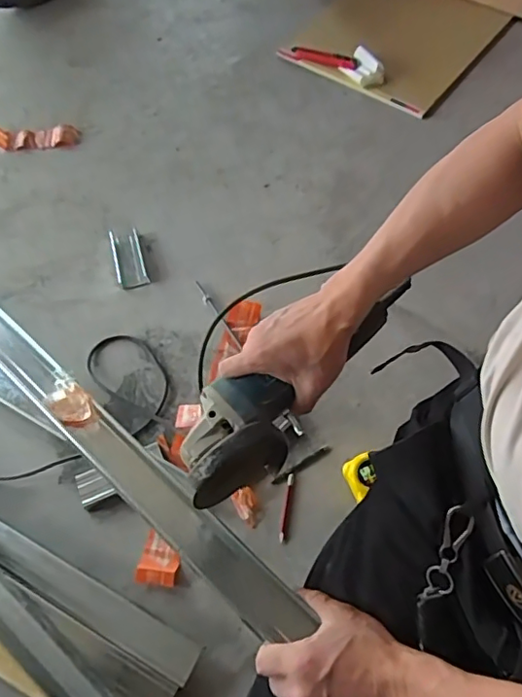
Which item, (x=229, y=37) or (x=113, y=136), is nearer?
(x=113, y=136)

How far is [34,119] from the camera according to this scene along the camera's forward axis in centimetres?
119.7

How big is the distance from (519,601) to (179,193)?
89.6 cm

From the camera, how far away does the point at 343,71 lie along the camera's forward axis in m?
1.227

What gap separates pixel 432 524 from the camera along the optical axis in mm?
443

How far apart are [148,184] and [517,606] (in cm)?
95.1

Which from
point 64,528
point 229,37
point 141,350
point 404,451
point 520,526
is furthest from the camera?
point 229,37

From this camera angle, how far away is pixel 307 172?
1.095m

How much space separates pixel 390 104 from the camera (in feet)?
3.873

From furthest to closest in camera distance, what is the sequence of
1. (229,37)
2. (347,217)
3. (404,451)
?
(229,37)
(347,217)
(404,451)

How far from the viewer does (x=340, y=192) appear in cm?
105.8

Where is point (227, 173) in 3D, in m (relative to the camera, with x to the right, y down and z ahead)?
(-0.061, -0.336, 1.096)

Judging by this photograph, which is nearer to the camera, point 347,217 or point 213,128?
point 347,217

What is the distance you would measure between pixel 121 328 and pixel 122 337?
1.9 cm

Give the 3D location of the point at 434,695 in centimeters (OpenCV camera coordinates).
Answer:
(12.9, 25.9, 39.8)

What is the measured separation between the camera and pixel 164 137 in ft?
3.834

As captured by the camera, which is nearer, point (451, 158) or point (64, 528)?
point (451, 158)

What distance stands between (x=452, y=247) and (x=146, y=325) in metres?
0.564

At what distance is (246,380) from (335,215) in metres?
0.574

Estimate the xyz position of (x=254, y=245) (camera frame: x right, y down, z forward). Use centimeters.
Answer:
(-1.0, -18.2, 100.3)

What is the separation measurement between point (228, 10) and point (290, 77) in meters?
0.302

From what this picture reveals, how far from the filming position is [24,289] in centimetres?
98.3

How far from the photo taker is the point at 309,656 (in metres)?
0.442
